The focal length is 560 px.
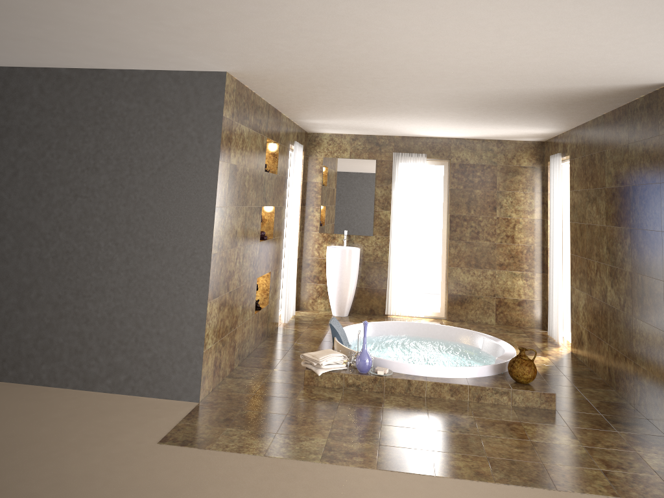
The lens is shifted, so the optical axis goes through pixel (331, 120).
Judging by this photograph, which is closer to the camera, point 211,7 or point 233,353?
point 211,7

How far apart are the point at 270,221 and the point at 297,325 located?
1.50 metres

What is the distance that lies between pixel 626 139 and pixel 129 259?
427 centimetres

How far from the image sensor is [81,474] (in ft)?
9.87

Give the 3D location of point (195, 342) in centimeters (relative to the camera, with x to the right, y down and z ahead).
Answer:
(-102, 167, 420)

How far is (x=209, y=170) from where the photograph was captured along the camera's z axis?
4378 mm

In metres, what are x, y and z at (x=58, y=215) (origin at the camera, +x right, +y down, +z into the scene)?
(-2.19, 0.76, 4.49)

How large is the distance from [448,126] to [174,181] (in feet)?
12.0

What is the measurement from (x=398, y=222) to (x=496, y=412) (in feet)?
12.0

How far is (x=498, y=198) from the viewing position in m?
7.75

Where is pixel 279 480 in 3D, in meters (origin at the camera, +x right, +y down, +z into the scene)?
(-0.28, 1.96, 3.05)

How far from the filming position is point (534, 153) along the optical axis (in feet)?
25.5

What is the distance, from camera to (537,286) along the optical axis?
7519 millimetres

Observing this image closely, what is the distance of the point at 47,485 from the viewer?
2877 mm

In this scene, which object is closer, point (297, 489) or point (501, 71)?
point (297, 489)

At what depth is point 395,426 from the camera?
3.89 metres

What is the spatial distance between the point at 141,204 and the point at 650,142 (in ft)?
13.2

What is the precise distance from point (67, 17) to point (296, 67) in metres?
1.60

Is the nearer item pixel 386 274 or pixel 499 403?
pixel 499 403

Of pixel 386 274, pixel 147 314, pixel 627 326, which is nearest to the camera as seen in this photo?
pixel 147 314

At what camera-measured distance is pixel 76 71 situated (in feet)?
15.3

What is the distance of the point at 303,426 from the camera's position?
3798mm

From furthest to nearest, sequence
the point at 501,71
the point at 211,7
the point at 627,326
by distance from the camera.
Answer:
the point at 627,326 → the point at 501,71 → the point at 211,7
